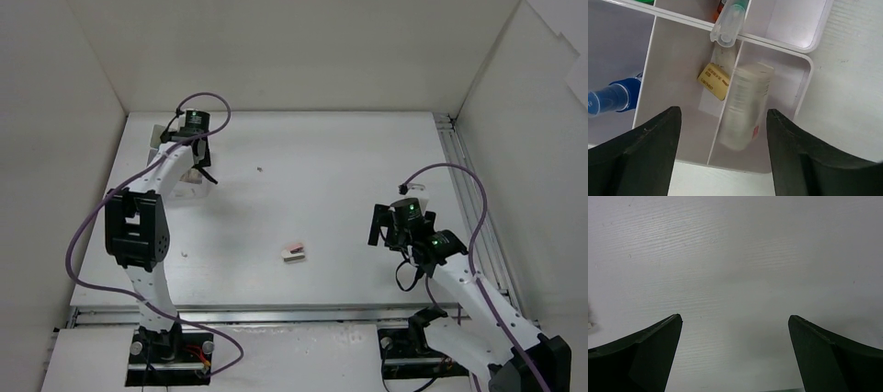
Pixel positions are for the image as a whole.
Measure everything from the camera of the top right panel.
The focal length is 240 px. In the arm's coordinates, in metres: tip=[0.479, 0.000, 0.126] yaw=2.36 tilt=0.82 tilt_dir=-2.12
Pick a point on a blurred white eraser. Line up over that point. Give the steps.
Blurred white eraser: pixel (746, 106)
Where the gripper would land: (730, 106)
Error right in the image: about 0.010 m
Error up in the image: about 0.000 m
Image right, in the arm's axes = (cos(yaw), sin(yaw)) = (cos(2.36), sin(2.36)) = (-0.710, 0.704)
Image up, in the arm's axes = (-sin(yaw), cos(yaw)) = (-0.704, -0.710)
Move = error right * image right + error up * image up = 0.010 * (-0.710, 0.704) + 0.000 * (-0.704, -0.710) = (-0.007, 0.007) m
New position = tip + move = (0.479, 0.000) + (-0.007, 0.007) = (0.472, 0.007) m
Length of the move = sqrt((-0.007)^2 + 0.007^2) = 0.010 m
Already lined up (within 0.02 m)? 0.010 < 0.02, so yes
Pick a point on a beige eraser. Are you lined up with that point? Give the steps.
Beige eraser: pixel (712, 82)
Where the gripper would land: (730, 106)
Error right in the image: about -0.034 m
Error up in the image: about 0.011 m
Image right, in the arm's axes = (cos(yaw), sin(yaw)) = (cos(2.36), sin(2.36)) = (-0.710, 0.704)
Image up, in the arm's axes = (-sin(yaw), cos(yaw)) = (-0.704, -0.710)
Move = error right * image right + error up * image up = -0.034 * (-0.710, 0.704) + 0.011 * (-0.704, -0.710) = (0.016, -0.032) m
New position = tip + move = (0.479, 0.000) + (0.016, -0.032) = (0.495, -0.032) m
Length of the move = sqrt(0.016^2 + (-0.032)^2) = 0.036 m
Lined up (within 0.02 m)? 0.036 >= 0.02, so no
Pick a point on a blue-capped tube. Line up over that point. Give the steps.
Blue-capped tube: pixel (604, 101)
Where the gripper would land: (730, 106)
Error right in the image: about -0.071 m
Error up in the image: about 0.006 m
Image right, in the arm's axes = (cos(yaw), sin(yaw)) = (cos(2.36), sin(2.36)) = (-0.710, 0.704)
Image up, in the arm's axes = (-sin(yaw), cos(yaw)) = (-0.704, -0.710)
Move = error right * image right + error up * image up = -0.071 * (-0.710, 0.704) + 0.006 * (-0.704, -0.710) = (0.046, -0.054) m
New position = tip + move = (0.479, 0.000) + (0.046, -0.054) = (0.525, -0.054) m
Length of the move = sqrt(0.046^2 + (-0.054)^2) = 0.071 m
Already lined up (within 0.02 m)? 0.071 >= 0.02, so no
